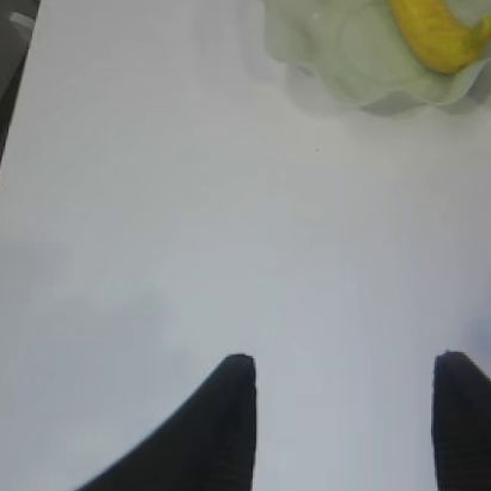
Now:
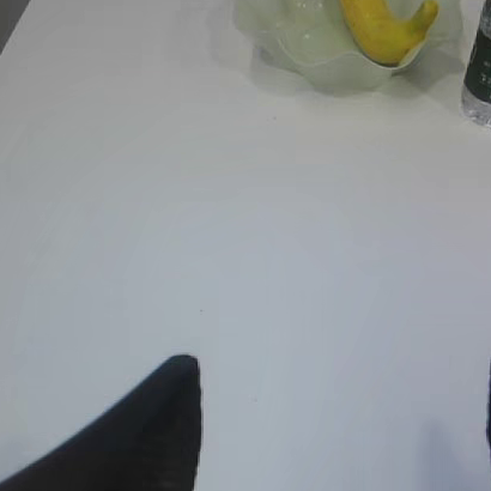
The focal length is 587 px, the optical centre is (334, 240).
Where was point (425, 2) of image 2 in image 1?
[484, 19]
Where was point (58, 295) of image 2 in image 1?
[116, 384]
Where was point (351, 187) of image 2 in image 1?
[399, 241]
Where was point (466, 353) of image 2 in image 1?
out of view
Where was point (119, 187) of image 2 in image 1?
[161, 251]
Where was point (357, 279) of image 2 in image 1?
[406, 360]
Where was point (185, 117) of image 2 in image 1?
[220, 155]
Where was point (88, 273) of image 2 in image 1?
[141, 358]
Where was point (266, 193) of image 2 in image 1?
[310, 252]
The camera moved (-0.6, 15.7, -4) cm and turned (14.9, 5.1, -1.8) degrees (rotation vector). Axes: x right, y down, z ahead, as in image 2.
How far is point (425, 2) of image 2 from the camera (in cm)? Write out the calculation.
Same point in image 1: (484, 19)
Lens distortion: small
Without the rotation = (484, 19) rotated by (-14.9, -5.1, 1.8) degrees = (426, 187)
Shift in y = 187 - 2 = 185 px
Pixels from centre = 187 - 240 = -53 px
Depth = (focal length * move down - pixels from centre * move ahead) / shift = (587 * 15.7 - (-53) * (-4)) / 185 = (9215.9 - 212) / 185 = 9003.9 / 185 = 48.7 cm
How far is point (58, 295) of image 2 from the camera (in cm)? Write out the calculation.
Same point in image 1: (116, 384)
Lens distortion: small
Without the rotation = (116, 384) rotated by (-14.9, -5.1, 1.8) degrees = (19, 562)
Shift in y = 562 - 295 = 267 px
Pixels from centre = 562 - 240 = 322 px
Depth = (focal length * move down - pixels from centre * move ahead) / shift = (587 * 15.7 - 322 * (-4)) / 267 = (9215.9 - (-1288)) / 267 = 10503.9 / 267 = 39.3 cm
